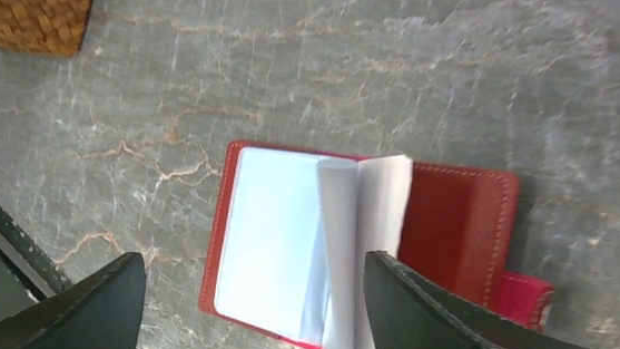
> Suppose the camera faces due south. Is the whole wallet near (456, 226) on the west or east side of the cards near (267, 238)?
West.
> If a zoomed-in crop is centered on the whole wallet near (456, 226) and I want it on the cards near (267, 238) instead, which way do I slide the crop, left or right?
Left.
